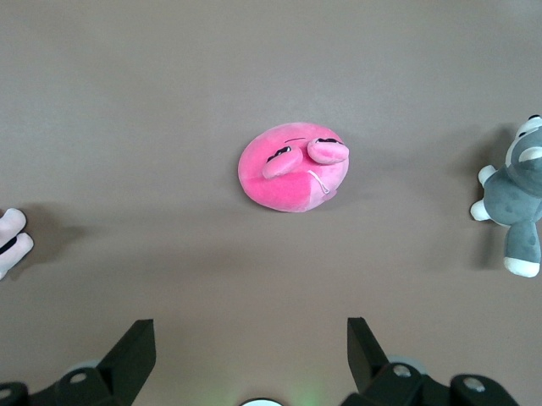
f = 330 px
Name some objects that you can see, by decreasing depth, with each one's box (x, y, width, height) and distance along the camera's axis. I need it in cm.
white plush toy: [0, 208, 34, 72], 61.9 cm
gray plush toy: [471, 115, 71, 162], 57.1 cm
pink plush toy: [238, 123, 111, 89], 51.1 cm

